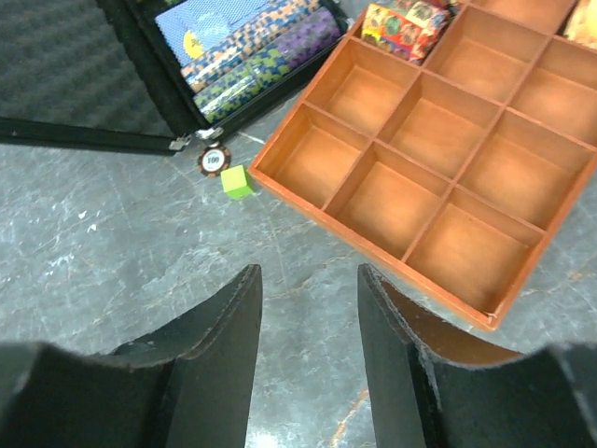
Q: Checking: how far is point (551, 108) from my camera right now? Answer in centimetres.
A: 37.9 cm.
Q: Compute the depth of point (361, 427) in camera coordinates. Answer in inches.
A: 13.9 in.
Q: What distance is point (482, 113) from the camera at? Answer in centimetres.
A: 37.4 cm.
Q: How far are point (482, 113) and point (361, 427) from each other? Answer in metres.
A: 0.309 m.
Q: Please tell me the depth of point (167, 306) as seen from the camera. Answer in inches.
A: 17.0 in.
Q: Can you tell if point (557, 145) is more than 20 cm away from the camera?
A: Yep.
